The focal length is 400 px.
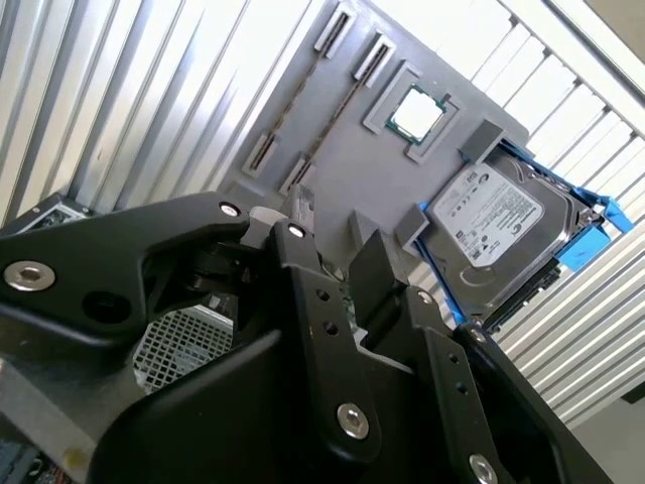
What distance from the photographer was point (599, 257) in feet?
1.373

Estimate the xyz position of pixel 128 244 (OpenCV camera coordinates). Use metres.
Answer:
(-0.037, 0.001, 0.076)

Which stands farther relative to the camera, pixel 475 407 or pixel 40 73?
pixel 40 73

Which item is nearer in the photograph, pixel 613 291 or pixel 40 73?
pixel 40 73

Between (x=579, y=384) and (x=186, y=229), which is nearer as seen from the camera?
(x=186, y=229)

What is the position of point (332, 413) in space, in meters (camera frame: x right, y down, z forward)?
(0.002, 0.027, 0.061)

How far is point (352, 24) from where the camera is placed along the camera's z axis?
297 mm

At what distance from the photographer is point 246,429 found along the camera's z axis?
0.200 feet

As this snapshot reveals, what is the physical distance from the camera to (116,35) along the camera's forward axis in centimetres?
30.2

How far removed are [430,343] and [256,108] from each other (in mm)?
284

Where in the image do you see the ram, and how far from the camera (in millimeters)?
(297,90), 320 millimeters

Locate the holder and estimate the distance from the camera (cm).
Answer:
(344, 160), 34.8 cm

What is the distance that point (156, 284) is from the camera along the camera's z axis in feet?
0.293

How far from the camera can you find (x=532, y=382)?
1.662 feet

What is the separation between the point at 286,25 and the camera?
0.303 m

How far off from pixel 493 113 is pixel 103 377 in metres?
0.349

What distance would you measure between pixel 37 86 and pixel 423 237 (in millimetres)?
341

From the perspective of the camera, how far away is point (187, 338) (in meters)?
0.325

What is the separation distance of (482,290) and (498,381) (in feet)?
0.574
